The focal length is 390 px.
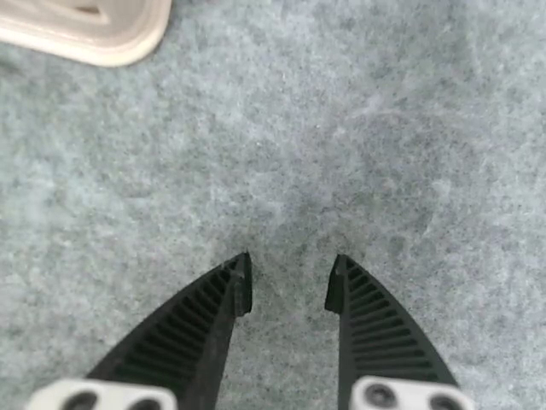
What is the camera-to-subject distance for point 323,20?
130 mm

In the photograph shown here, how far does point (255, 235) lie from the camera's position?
0.428 feet

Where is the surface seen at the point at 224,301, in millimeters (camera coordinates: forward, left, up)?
(101, 12, -26)

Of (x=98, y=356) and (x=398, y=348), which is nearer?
(x=398, y=348)

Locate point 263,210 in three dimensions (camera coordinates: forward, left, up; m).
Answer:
(0.130, 0.002, -0.003)

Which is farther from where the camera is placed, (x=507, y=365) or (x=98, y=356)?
(x=507, y=365)

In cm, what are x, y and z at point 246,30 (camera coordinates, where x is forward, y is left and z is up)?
(12.6, 0.8, 5.5)

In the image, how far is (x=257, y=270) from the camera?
0.431ft

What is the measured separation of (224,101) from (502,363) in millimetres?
144

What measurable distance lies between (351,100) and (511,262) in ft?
0.289

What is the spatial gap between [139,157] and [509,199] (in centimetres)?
13.4

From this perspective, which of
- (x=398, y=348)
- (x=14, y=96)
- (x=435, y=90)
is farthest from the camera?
(x=435, y=90)

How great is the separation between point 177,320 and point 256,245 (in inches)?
1.78

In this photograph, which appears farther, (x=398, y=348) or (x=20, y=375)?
(x=20, y=375)

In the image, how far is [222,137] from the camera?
4.98 inches

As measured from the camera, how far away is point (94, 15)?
94 millimetres

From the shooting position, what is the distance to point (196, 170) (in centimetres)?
12.6

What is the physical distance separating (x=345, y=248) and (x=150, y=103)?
8.1 cm

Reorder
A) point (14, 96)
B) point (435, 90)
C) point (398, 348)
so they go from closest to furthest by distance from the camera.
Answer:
point (398, 348) → point (14, 96) → point (435, 90)

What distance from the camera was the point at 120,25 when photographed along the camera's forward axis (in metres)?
0.108

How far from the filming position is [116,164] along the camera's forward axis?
0.122 meters

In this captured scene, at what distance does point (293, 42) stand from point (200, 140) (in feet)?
0.147

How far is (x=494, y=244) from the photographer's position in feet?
0.481
